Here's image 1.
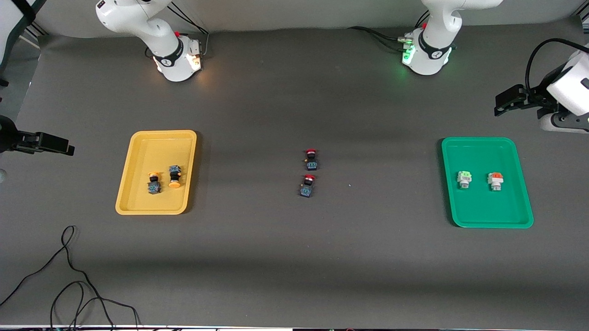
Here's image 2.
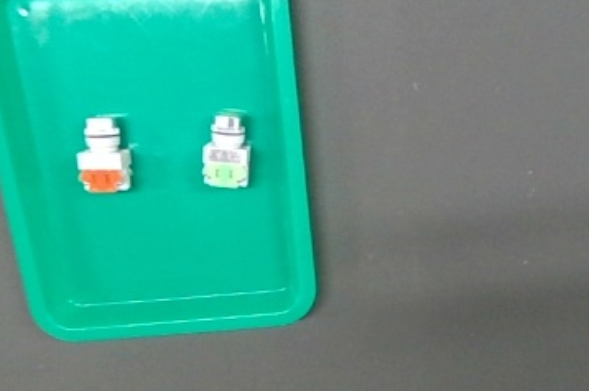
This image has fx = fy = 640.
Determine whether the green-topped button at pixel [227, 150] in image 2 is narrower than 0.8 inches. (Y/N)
N.

